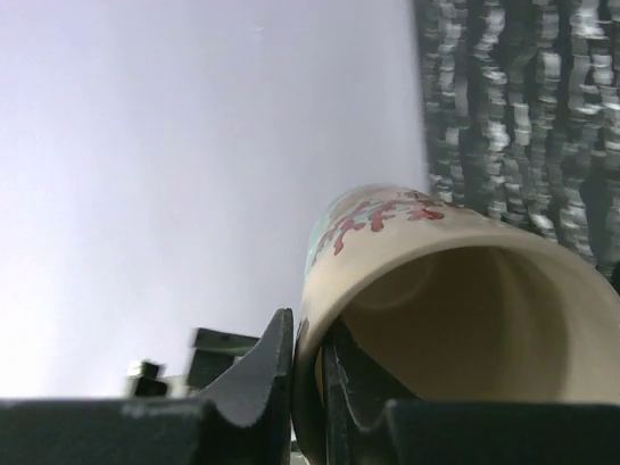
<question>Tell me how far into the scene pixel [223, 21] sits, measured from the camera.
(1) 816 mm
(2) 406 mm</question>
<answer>1</answer>
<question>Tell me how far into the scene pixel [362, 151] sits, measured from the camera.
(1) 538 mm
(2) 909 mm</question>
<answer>2</answer>
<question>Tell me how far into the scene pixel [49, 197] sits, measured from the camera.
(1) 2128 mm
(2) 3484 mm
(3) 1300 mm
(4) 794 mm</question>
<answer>4</answer>
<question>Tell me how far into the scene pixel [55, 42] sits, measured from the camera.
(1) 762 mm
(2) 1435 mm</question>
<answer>1</answer>
